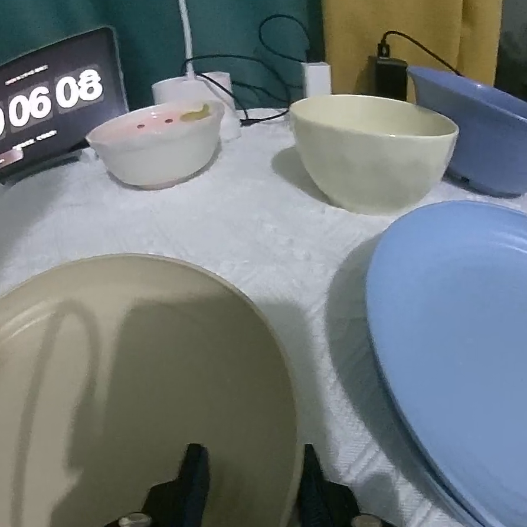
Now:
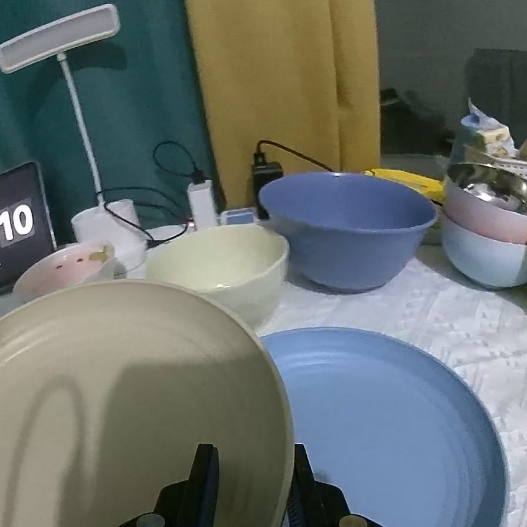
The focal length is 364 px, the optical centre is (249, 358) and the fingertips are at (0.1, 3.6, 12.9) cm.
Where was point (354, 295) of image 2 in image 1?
[494, 197]
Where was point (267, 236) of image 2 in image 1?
[418, 113]
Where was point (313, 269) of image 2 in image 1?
[462, 156]
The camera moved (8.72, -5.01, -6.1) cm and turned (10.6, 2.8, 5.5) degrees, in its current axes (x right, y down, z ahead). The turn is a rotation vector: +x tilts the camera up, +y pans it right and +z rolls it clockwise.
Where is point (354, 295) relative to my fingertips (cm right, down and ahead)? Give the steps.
Match in image 1: (494, 197)
Lens distortion: too large to triangulate
Depth by eye ~ 33.2 cm
Right of the camera ~ 10.0 cm
Down from the camera ~ -6.0 cm
Offset = (right, down, depth) - fingertips = (10.0, -6.0, 33.2) - (0.1, 3.6, 12.9) = (9.9, -9.6, 20.3) cm
Between the fingers? no
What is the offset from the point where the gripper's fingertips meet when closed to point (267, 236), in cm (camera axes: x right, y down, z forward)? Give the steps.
Match in image 1: (418, 113)
Lens distortion: too large to triangulate
Depth by eye ~ 31.3 cm
Right of the camera ~ 1.7 cm
Down from the camera ~ -10.9 cm
Offset = (right, down, depth) - fingertips = (1.7, -10.9, 31.3) - (0.1, 3.6, 12.9) = (1.6, -14.5, 18.4) cm
Between the fingers? no
